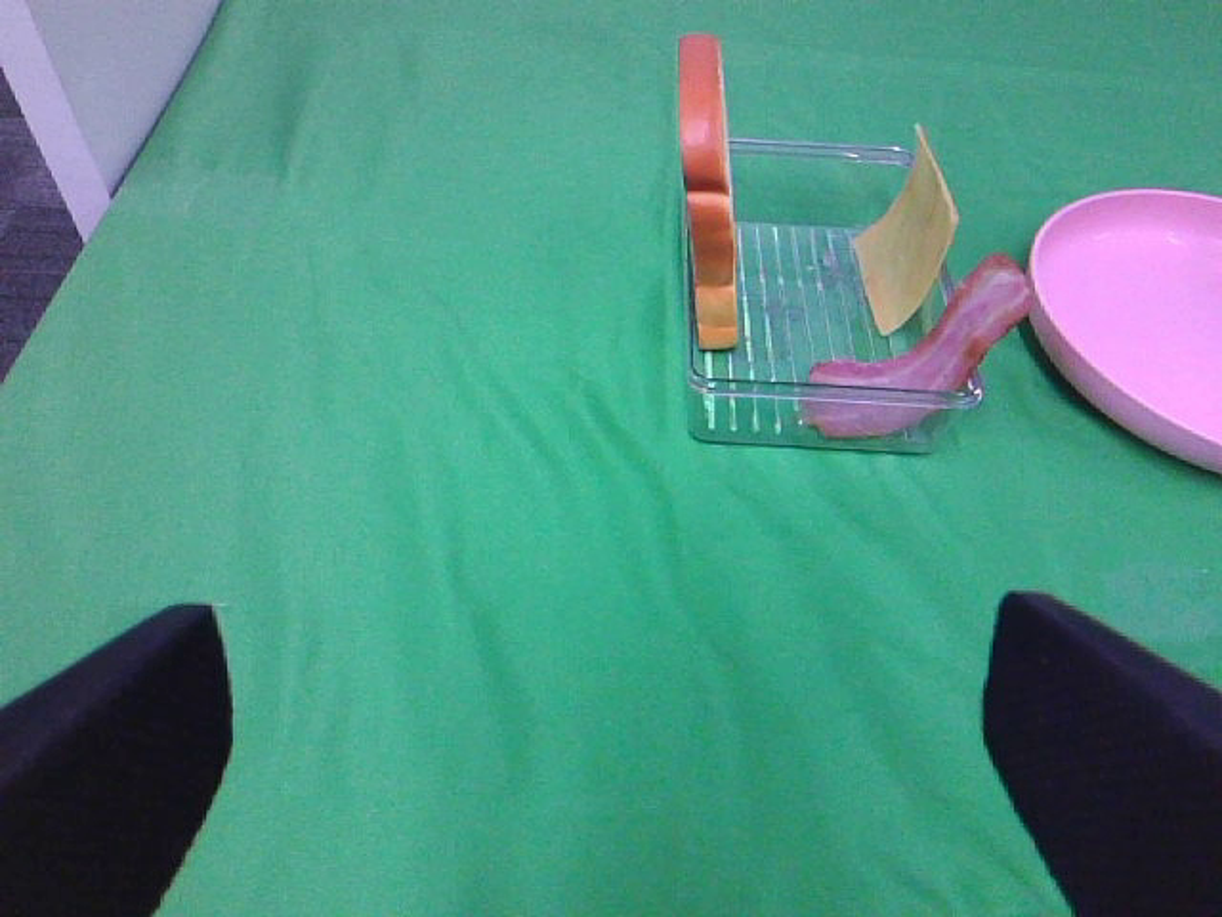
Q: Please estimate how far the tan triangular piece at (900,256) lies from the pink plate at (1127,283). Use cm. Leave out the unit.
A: 14.4
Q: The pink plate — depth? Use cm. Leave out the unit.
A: 55.0
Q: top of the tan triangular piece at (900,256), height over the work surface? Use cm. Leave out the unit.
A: 7.3
